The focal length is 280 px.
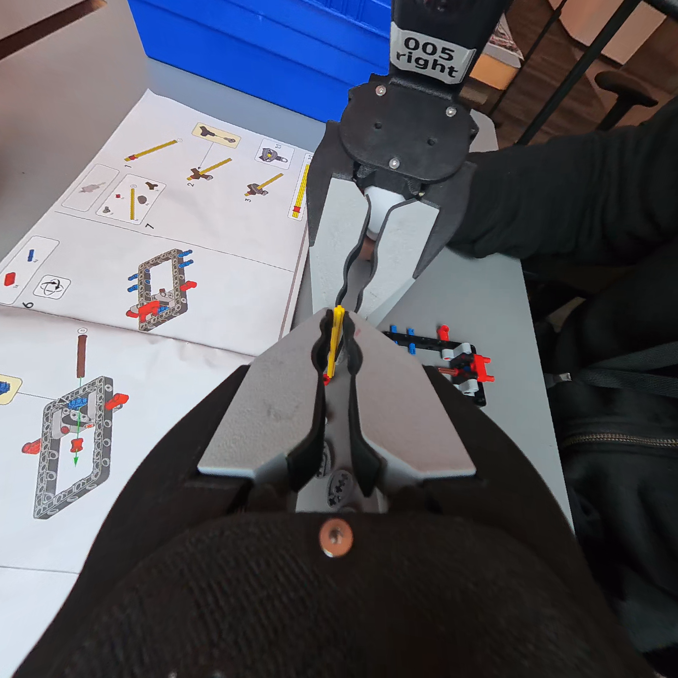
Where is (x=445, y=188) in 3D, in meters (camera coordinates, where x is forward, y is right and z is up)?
(0.158, 0.059, 0.084)

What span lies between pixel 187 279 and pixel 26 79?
273mm

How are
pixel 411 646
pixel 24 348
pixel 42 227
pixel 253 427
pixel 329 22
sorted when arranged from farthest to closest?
pixel 329 22 > pixel 42 227 > pixel 24 348 > pixel 253 427 > pixel 411 646

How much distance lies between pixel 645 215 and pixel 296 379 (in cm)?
40.1

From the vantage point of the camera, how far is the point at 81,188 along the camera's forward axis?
0.751 ft

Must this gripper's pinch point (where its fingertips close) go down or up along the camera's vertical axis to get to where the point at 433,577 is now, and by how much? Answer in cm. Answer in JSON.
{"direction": "down", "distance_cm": 5.3}

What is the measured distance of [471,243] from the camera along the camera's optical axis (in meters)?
0.313

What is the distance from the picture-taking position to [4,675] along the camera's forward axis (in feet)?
0.390

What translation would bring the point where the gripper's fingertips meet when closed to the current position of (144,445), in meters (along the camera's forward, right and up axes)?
(0.012, -0.112, -0.076)

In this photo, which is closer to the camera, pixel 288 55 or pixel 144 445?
pixel 144 445

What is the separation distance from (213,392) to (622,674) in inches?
3.70

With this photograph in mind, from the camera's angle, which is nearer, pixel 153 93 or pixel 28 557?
pixel 28 557

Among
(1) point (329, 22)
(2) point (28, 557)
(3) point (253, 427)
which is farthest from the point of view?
(1) point (329, 22)

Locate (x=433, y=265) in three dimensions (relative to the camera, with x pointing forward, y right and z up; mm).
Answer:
(305, 101, 78)

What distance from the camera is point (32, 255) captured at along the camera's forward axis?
0.194m

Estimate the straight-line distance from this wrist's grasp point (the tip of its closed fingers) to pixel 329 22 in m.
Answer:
0.322

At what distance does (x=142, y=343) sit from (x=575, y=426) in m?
0.364

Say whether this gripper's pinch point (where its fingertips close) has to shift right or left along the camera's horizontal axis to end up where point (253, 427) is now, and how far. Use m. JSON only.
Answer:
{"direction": "left", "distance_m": 0.022}

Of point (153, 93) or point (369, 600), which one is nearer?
point (369, 600)

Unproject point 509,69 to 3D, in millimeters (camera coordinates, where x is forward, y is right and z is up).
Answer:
(468, 281, 443)

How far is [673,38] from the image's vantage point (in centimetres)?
312.8

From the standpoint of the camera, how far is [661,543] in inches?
8.37

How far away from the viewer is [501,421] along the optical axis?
0.242 meters

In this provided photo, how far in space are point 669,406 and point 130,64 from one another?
0.634 m

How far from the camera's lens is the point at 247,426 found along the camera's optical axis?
2.94 inches

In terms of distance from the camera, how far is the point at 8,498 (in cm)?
14.0

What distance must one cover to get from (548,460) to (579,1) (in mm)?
6017
